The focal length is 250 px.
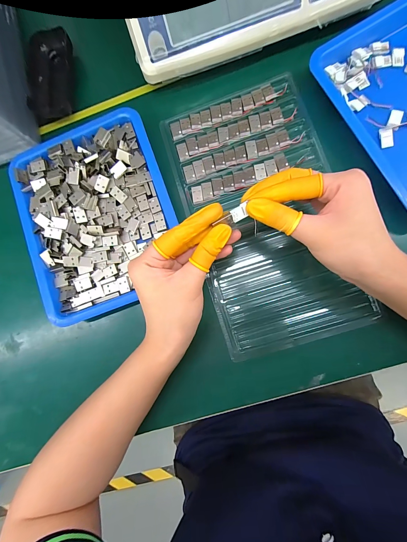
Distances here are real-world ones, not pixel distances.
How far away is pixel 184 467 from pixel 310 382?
28.5cm

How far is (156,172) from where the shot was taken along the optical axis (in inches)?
11.03

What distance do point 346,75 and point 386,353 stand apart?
0.302 metres

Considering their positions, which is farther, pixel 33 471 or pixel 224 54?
pixel 224 54

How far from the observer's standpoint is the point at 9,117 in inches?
10.92

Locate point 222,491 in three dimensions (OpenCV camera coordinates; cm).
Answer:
(2.1, 24.5, 27.9)

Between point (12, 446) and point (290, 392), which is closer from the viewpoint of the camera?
point (290, 392)

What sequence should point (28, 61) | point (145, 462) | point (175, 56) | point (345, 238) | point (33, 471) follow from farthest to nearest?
point (145, 462) → point (28, 61) → point (175, 56) → point (33, 471) → point (345, 238)

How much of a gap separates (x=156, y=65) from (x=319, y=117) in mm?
191

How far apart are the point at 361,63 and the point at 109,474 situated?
50.7 centimetres

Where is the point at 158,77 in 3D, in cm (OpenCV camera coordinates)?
(-5.2, -22.0, 28.7)

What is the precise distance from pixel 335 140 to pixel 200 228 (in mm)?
202

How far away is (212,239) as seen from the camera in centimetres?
19.9

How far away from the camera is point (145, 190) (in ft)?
0.958

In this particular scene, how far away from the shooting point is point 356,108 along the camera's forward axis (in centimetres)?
27.2

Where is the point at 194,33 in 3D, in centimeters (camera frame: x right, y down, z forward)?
(-0.9, -25.6, 27.2)

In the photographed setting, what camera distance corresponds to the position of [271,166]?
28.1 cm

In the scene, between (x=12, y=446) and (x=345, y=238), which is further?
(x=12, y=446)

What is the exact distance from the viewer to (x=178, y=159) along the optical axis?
297 millimetres

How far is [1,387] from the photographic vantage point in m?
0.313

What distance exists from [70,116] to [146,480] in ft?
4.132

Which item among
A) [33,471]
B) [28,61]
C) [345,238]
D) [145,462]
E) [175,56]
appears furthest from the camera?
[145,462]

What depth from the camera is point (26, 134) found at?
0.983ft
